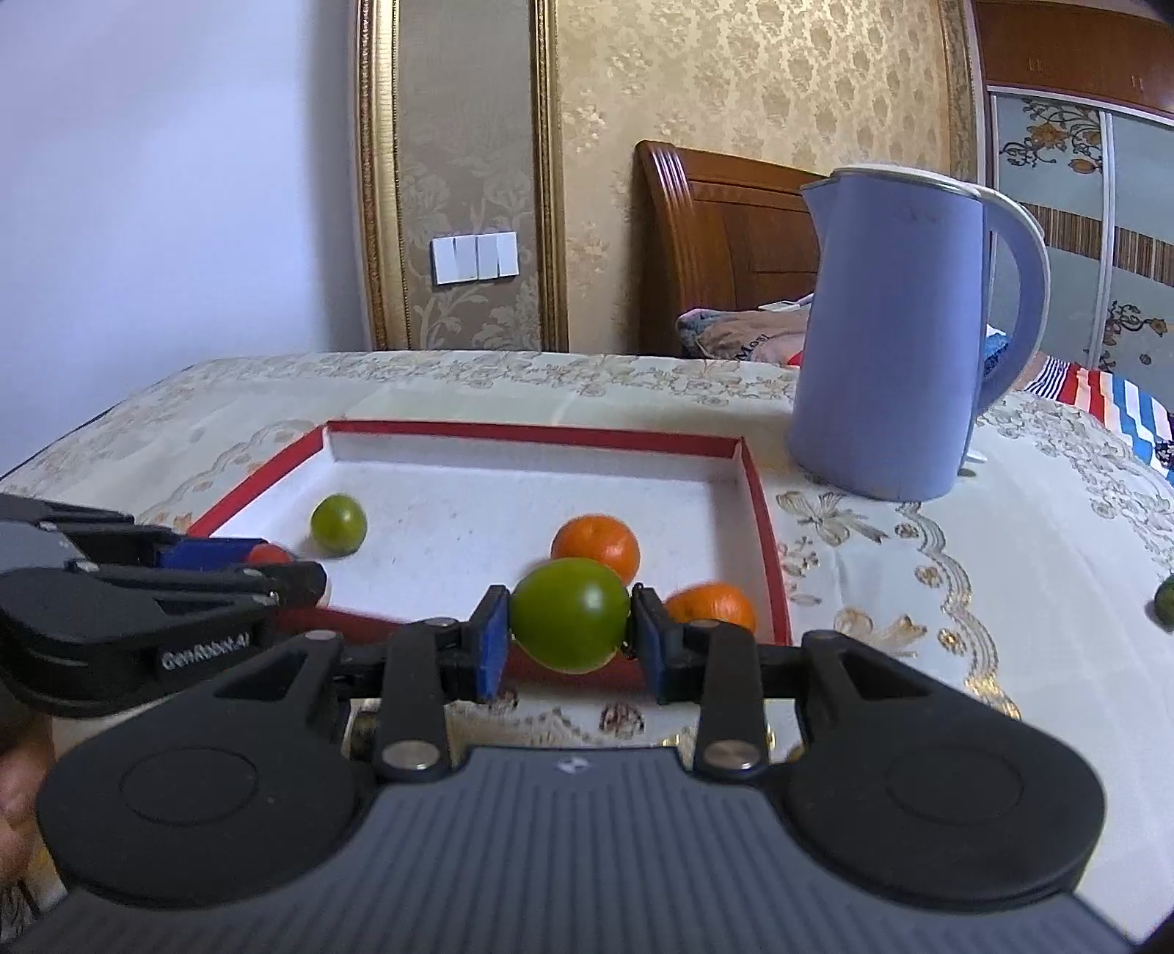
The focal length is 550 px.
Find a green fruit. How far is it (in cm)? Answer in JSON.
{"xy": [569, 610], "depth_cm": 13.1}
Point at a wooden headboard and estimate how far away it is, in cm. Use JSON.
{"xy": [731, 243], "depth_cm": 125.5}
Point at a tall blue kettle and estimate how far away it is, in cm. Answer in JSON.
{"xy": [890, 395], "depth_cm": 33.2}
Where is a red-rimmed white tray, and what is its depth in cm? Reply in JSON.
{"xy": [467, 505], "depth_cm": 35.8}
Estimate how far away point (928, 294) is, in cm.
29.8
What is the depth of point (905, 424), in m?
0.333
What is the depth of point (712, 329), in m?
1.115
